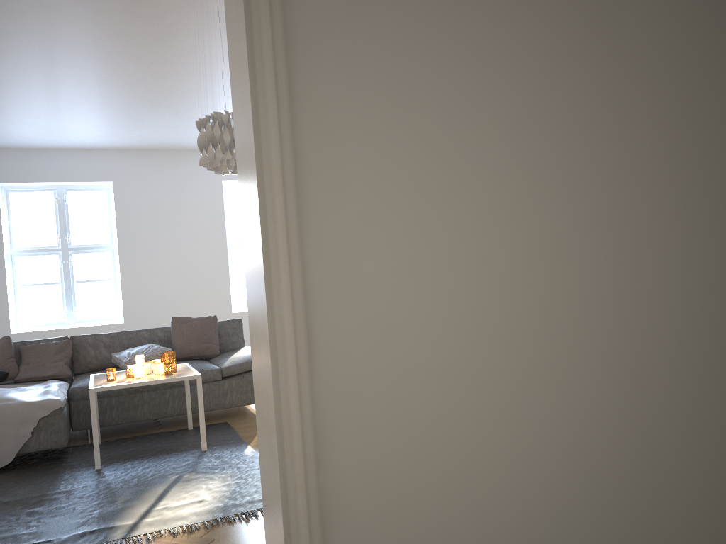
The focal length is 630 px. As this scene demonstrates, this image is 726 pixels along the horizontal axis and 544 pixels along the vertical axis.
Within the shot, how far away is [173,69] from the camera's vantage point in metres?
4.93

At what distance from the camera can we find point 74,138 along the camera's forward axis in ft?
22.6

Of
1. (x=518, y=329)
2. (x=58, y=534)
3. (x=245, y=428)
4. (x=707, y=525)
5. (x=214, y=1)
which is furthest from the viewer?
(x=245, y=428)

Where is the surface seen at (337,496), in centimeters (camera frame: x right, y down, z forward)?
(-4, 36, 106)

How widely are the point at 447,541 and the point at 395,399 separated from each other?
282 mm

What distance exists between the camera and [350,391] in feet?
3.51

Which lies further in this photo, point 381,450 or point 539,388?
point 539,388

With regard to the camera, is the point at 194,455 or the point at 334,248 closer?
the point at 334,248

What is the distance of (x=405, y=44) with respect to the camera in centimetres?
112

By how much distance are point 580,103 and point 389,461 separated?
2.62 feet

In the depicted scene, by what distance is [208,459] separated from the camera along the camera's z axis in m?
3.90

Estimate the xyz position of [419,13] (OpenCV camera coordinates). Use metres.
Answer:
(0.10, -0.48, 1.13)

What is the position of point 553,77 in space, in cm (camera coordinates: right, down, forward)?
(38, -41, 125)

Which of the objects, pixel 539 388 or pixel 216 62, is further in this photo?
pixel 216 62

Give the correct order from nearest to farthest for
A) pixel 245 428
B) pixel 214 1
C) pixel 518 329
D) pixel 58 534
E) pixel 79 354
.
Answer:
pixel 518 329
pixel 58 534
pixel 214 1
pixel 245 428
pixel 79 354

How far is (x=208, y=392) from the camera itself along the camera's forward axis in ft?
16.1

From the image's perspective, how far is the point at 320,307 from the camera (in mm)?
1052

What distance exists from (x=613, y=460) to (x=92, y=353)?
491cm

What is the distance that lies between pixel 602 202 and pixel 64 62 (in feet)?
14.8

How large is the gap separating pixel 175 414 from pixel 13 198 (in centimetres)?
420

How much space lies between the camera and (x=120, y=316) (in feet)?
25.5

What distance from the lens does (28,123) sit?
616 cm

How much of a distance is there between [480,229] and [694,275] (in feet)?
1.84
